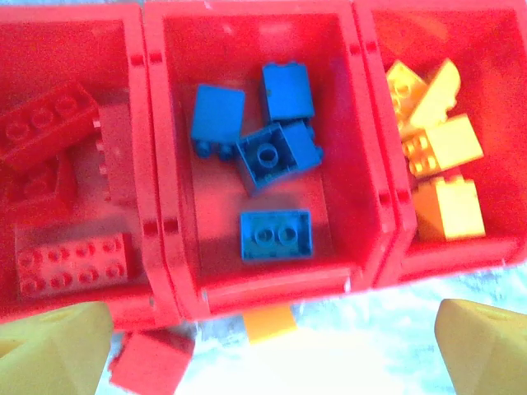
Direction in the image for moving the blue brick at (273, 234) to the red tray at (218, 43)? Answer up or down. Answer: up
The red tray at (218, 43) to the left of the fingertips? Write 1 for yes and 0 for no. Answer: 1
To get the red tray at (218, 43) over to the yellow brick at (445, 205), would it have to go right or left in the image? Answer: right
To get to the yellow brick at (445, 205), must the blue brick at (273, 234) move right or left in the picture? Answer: right
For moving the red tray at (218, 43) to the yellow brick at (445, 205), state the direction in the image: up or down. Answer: down
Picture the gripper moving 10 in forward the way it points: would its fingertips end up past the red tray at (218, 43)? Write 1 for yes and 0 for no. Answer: 1
